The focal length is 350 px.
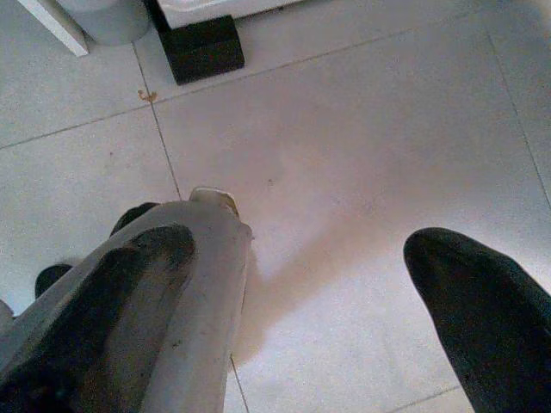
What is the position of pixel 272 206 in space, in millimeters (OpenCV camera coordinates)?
(-6, 6, 558)

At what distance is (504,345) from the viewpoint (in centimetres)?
6.5

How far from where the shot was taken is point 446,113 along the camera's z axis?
1.918 ft

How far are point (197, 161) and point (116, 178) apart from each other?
0.128 metres

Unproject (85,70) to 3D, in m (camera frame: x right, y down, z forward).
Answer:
(-0.301, -0.210, 0.548)

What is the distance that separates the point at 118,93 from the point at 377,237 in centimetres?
47.6

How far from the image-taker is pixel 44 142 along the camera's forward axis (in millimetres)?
540

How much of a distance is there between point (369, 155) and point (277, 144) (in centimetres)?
15.2

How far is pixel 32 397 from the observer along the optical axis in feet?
0.182

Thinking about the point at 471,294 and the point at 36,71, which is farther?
the point at 36,71

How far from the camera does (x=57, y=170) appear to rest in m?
0.538

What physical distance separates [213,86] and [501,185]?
1.665 feet

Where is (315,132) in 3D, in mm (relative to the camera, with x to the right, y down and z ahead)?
(64, -114, 566)

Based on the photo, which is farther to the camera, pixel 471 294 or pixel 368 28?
pixel 368 28

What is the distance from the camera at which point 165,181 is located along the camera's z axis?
0.546m

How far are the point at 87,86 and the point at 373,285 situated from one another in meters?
0.558

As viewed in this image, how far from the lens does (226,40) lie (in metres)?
0.532

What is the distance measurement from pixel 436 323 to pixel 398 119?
540 mm

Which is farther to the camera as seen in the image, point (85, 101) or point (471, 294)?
point (85, 101)

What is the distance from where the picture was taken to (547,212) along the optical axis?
59.3 centimetres

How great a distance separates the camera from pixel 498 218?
585 mm
